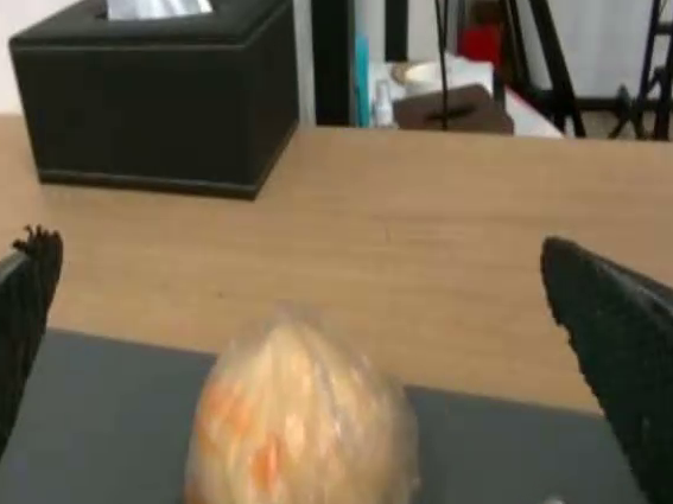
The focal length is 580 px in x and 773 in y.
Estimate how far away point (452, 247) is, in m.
0.352
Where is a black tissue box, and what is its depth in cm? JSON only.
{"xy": [178, 104], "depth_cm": 41.4}
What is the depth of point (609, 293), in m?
0.101
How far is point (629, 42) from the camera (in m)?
2.281
